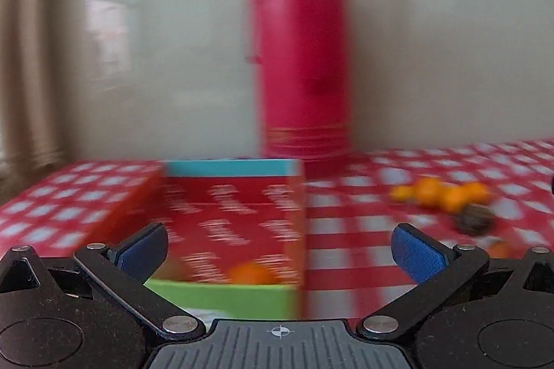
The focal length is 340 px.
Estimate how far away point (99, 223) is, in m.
0.255
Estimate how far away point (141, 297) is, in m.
0.068
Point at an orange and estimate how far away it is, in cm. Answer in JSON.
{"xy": [251, 274], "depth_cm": 22.5}
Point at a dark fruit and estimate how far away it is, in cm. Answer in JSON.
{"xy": [476, 219], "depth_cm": 29.4}
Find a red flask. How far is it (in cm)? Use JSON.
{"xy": [304, 52], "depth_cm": 43.5}
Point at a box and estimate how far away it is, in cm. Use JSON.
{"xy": [231, 296], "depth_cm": 17.8}
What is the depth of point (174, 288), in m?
0.180
